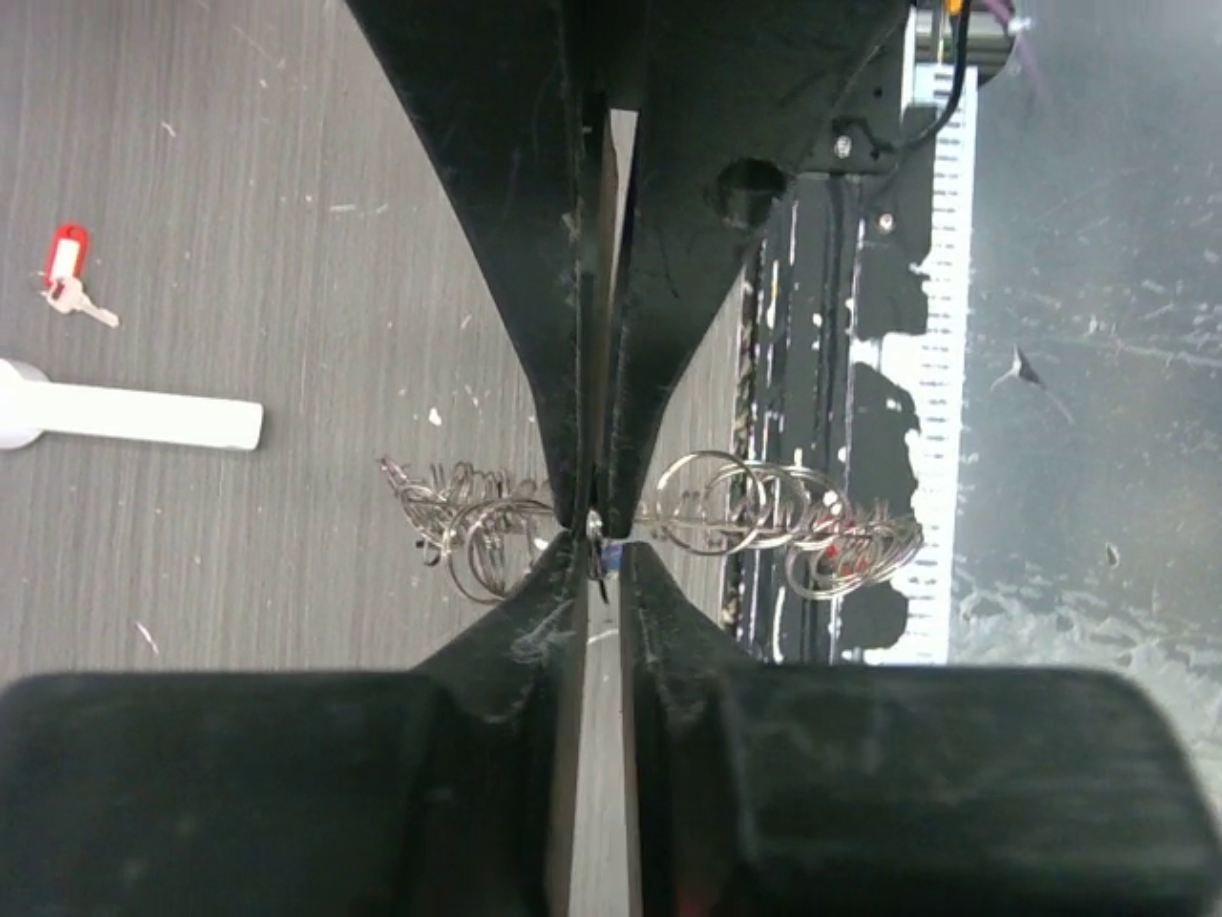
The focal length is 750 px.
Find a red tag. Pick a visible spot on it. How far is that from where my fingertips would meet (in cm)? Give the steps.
Where the fingertips would meet: at (599, 547), depth ≈ 14.9 cm
Red tag: at (69, 247), depth ≈ 50.2 cm
Forward = object depth − fingertip depth = 50.2 − 14.9 = 35.3 cm
Right of the fingertips ≈ -36.5 cm
Down from the fingertips ≈ -16.2 cm
Total distance = √(forward² + right² + down²) = √(35.3² + (-36.5)² + (-16.2)²) = 53.3 cm
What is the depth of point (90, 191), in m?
0.505
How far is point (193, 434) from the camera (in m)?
0.470
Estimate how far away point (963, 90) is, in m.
0.465
